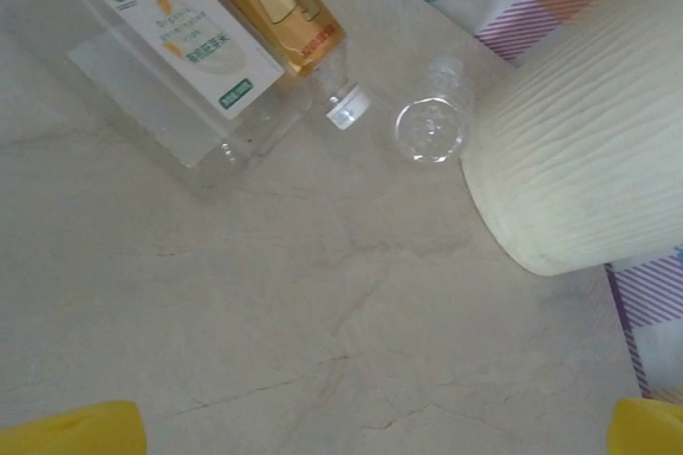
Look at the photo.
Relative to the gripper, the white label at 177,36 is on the left.
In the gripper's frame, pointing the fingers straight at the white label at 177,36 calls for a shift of 10 cm to the left and 7 cm up.
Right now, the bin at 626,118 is 35 cm from the gripper tips.
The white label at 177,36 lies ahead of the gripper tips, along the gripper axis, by 19 cm.
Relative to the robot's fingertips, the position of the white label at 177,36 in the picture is higher.
